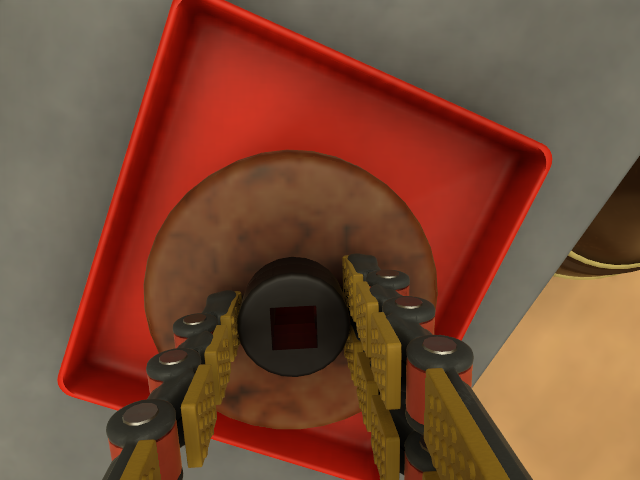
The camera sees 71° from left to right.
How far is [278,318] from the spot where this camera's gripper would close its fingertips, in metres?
0.03

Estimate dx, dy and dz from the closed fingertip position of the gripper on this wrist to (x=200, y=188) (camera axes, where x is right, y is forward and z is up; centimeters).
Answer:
(-3.7, 0.8, 5.3)

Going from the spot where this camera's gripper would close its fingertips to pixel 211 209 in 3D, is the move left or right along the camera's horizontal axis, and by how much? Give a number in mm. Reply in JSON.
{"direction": "left", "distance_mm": 32}

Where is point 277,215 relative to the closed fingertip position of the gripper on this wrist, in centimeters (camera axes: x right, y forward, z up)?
(-0.7, 1.1, 4.3)

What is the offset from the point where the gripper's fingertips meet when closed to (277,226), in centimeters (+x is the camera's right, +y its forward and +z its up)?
(-0.7, 1.2, 3.9)

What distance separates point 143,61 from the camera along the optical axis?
23.8cm

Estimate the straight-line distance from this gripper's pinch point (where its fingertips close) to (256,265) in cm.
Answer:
3.2

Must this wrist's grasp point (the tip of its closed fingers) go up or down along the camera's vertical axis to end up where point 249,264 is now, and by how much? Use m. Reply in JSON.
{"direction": "up", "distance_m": 0.023}

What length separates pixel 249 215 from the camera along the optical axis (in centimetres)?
17.6

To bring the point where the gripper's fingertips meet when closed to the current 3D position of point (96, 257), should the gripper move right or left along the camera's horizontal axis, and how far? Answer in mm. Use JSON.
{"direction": "left", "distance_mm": 103}

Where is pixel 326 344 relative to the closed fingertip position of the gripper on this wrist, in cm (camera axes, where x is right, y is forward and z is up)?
(1.2, 0.2, -0.6)

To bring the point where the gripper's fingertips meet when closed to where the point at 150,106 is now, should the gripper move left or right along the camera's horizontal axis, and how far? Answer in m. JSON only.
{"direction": "left", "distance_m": 0.071}

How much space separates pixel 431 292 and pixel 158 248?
113 millimetres

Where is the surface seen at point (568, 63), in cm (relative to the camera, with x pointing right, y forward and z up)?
(13.9, 25.0, 9.9)

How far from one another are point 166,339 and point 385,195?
0.354 ft

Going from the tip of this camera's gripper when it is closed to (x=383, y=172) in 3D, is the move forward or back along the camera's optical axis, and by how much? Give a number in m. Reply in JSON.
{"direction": "forward", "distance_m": 0.090}

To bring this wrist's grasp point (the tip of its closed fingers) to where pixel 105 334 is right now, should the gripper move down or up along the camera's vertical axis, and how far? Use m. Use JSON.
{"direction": "down", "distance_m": 0.024}

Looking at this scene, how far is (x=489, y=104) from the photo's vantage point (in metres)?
0.25

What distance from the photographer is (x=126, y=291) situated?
0.26 meters

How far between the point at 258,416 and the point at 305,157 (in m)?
0.12
